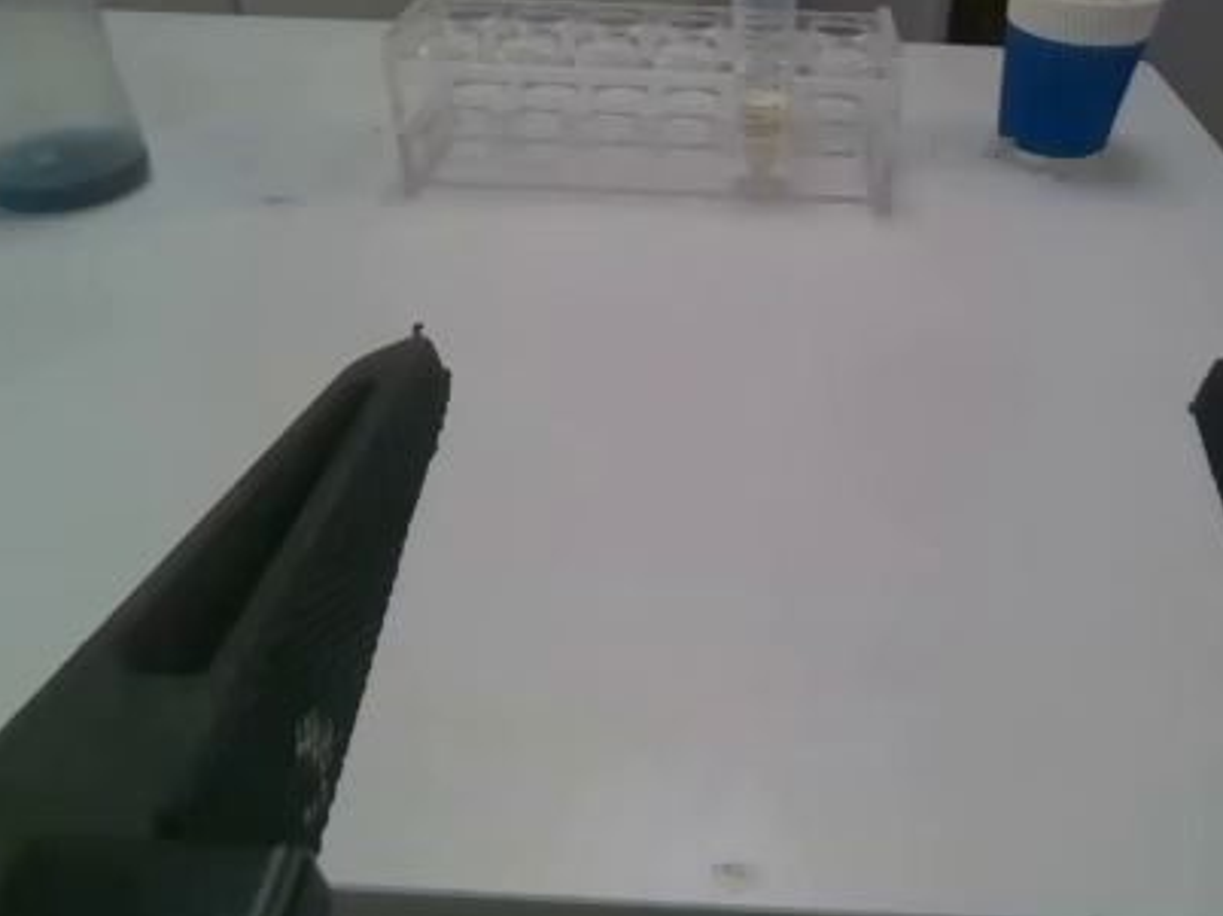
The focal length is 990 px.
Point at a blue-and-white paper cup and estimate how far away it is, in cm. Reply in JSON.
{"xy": [1081, 22], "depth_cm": 46.9}
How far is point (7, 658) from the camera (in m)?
0.269
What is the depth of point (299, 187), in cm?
48.4
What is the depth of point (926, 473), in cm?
34.0
